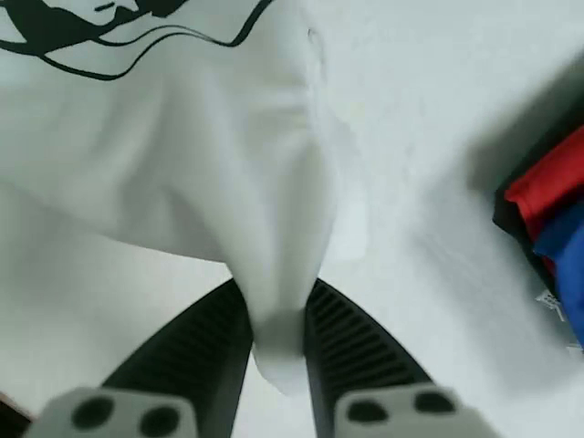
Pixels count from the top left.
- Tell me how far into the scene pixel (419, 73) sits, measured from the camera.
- about 262 mm
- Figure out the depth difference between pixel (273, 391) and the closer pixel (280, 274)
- about 145 mm
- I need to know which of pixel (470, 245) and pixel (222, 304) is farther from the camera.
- pixel (470, 245)
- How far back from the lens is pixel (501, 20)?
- about 263 mm
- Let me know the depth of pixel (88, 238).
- about 255 mm
